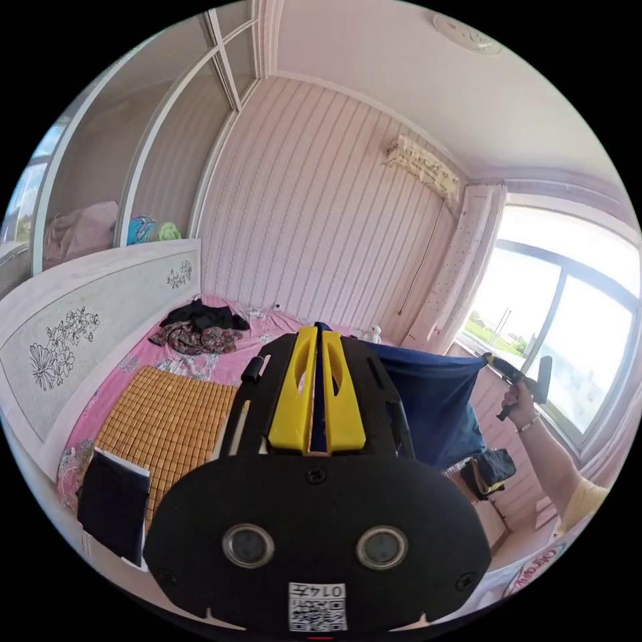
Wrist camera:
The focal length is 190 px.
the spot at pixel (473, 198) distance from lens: 1.49 meters.
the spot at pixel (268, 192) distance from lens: 1.33 meters.
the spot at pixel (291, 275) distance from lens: 1.73 meters.
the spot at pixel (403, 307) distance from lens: 2.15 meters.
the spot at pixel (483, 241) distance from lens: 1.41 meters.
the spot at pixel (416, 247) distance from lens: 1.83 meters.
